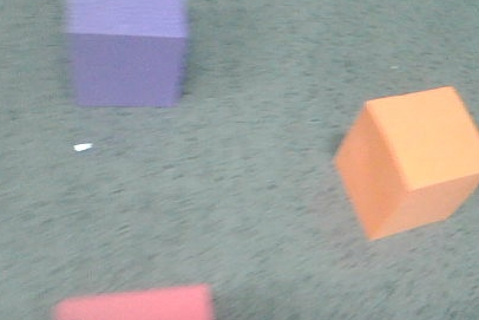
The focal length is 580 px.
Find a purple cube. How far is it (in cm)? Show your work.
Position in the image: (126, 33)
Endpoints: (67, 37), (186, 37)
Span in the image = 186 - 67 = 119 px
True span: about 6.1 cm
Depth = focal length * true span / span in the image = 580 * 6.1 / 119 = 29.7 cm
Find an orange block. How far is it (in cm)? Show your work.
Position in the image: (413, 157)
Endpoints: (344, 186), (477, 130)
Span in the image = sqrt((477 - 344)^2 + (186 - 130)^2) = 144 px
True span: about 8.6 cm
Depth = focal length * true span / span in the image = 580 * 8.6 / 144 = 34.6 cm
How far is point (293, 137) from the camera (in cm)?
38.0
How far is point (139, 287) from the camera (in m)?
0.305
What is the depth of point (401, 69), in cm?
43.6
